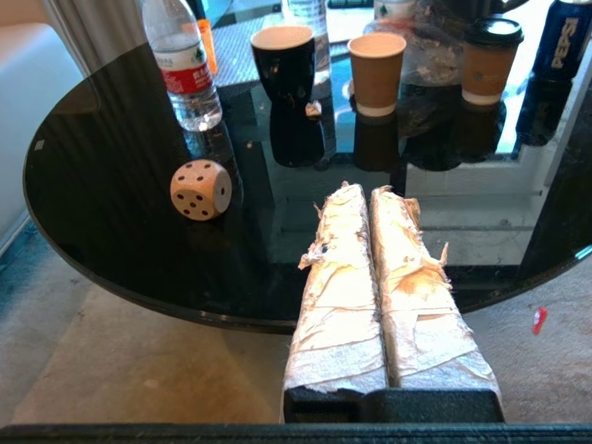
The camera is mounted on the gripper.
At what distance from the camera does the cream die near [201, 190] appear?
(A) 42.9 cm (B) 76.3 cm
(A)
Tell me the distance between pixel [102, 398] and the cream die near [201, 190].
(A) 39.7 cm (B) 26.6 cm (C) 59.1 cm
(C)
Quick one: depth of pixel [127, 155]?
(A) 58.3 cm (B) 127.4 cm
(A)
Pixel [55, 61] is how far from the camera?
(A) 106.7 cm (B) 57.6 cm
(A)
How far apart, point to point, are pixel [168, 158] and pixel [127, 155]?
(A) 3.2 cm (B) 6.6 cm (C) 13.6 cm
(B)
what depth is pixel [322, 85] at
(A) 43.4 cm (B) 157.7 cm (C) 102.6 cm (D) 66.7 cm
(D)
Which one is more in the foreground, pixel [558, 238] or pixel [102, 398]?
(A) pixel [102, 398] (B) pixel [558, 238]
(B)
